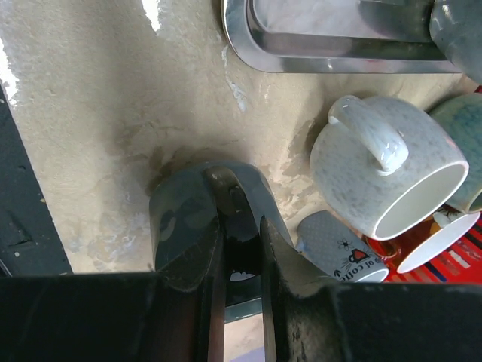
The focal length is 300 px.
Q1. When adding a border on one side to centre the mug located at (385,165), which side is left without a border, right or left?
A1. left

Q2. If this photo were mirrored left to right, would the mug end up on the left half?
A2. yes

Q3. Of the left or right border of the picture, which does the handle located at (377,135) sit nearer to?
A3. right

